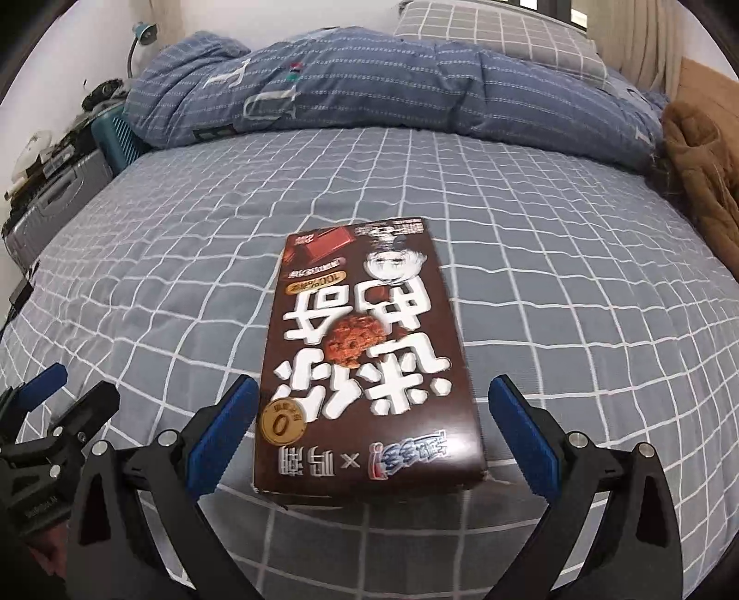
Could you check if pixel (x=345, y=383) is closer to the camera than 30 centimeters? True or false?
True
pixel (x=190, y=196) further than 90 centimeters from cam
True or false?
False
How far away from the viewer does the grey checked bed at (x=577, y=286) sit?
That's 20.7 centimeters.
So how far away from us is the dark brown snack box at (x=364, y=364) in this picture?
The dark brown snack box at (x=364, y=364) sits about 11.6 centimeters away.
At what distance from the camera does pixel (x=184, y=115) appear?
53.7 centimeters or so.
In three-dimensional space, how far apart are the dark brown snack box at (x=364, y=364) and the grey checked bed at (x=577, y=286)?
That's roughly 20.8 centimeters.
